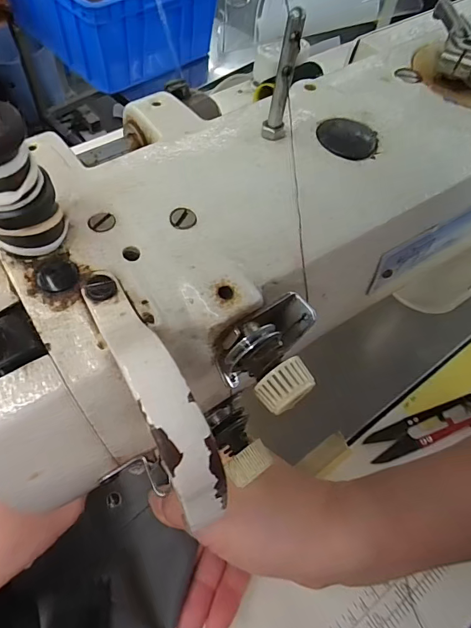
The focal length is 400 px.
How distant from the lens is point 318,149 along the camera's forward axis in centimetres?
13.4

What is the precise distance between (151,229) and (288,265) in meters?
0.04

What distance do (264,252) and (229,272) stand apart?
0.55 inches

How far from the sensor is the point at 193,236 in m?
0.11

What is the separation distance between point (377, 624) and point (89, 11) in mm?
1077

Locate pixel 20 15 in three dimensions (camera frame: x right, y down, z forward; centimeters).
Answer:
(-64.8, -90.1, 106.8)

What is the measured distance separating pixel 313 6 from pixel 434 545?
56.1 cm

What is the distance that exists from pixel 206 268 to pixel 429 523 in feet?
0.56

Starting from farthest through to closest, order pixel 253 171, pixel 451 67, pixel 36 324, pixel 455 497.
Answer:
pixel 455 497
pixel 451 67
pixel 253 171
pixel 36 324

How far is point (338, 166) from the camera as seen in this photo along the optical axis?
0.13m

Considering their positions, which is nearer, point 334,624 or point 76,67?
point 334,624

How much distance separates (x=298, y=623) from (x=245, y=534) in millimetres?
94

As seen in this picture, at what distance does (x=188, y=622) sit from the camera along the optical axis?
0.765 feet

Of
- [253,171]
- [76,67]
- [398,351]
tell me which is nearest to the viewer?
[253,171]

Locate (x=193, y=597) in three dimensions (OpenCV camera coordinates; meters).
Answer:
(-0.026, 0.159, 0.240)

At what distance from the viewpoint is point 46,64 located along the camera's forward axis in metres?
1.45

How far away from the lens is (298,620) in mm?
262

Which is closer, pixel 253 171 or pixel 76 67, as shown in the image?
pixel 253 171

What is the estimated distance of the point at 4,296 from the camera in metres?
0.10

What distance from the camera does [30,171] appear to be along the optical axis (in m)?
0.09

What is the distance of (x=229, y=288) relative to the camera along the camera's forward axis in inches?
4.18

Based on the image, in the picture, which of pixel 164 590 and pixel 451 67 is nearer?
pixel 451 67

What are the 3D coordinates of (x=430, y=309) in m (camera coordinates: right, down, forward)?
(0.176, -0.007, 0.387)
